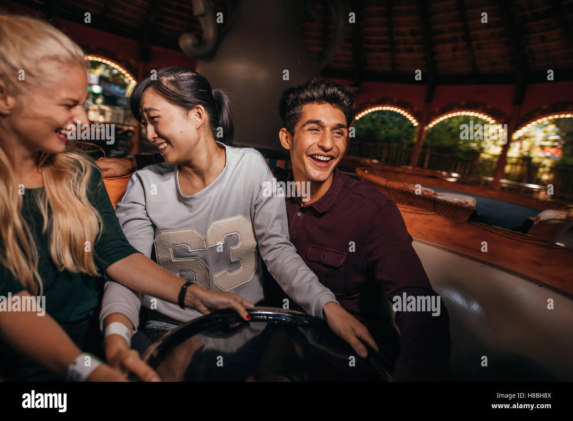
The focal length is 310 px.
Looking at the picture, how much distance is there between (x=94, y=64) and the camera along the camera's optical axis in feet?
20.2

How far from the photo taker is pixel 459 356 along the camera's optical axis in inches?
39.2

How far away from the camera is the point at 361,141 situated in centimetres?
873

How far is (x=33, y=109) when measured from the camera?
531mm

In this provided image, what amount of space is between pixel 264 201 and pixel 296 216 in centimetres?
13

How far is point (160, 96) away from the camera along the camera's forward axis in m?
0.81

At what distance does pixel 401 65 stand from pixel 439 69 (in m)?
0.79

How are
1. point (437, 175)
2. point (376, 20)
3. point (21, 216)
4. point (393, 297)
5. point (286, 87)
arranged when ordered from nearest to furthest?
point (21, 216) → point (393, 297) → point (286, 87) → point (437, 175) → point (376, 20)

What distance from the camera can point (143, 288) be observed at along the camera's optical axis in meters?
0.74

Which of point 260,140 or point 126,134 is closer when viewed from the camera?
point 260,140

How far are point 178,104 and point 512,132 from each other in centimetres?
750

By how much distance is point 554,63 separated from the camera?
5.35 metres

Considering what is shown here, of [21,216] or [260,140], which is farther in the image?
[260,140]

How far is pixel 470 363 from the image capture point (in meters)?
0.96

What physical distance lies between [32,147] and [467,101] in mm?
7834

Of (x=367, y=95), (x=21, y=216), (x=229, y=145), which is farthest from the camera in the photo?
(x=367, y=95)

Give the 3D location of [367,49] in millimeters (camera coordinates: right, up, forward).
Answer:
(1664, 3306, 6461)

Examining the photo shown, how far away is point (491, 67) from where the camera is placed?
6.13 metres

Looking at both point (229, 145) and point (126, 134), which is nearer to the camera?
point (229, 145)

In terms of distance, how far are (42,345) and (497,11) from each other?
654 cm

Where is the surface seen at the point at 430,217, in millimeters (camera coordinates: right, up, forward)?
(536, -25, 1165)

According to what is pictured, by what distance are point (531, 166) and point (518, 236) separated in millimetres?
7209
